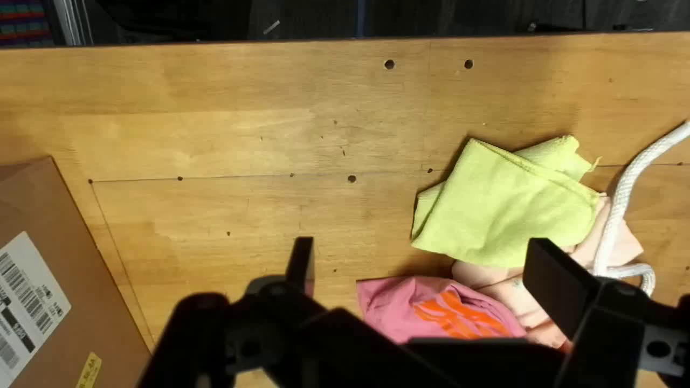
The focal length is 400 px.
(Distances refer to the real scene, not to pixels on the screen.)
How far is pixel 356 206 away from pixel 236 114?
0.173m

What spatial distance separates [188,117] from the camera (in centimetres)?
42.3

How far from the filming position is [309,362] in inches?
3.71

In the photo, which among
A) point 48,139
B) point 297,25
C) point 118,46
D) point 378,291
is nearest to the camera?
point 118,46

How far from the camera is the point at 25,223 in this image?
389 millimetres

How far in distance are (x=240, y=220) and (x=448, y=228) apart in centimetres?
25.0

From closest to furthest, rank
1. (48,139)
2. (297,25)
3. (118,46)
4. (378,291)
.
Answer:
(118,46), (48,139), (378,291), (297,25)

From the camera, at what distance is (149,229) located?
0.487 m

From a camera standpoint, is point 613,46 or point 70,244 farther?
point 70,244

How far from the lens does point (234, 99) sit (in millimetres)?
415

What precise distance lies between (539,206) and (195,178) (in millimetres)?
388

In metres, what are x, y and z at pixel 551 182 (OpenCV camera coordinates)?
(0.223, -0.014, 0.431)

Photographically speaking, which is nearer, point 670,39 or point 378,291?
point 670,39

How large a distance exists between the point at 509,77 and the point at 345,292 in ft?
1.095

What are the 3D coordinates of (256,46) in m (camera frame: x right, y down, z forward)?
(-0.089, -0.148, 0.391)

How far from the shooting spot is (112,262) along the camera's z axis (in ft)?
1.667

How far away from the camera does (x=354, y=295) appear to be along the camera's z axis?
1.780 feet

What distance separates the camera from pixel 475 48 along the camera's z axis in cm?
39.6

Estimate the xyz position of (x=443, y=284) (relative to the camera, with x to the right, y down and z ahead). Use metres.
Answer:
(0.112, 0.103, 0.458)

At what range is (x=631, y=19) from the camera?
125.3 cm

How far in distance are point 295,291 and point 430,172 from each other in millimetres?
367

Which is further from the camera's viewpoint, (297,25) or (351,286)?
(297,25)

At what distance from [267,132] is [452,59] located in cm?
20.8
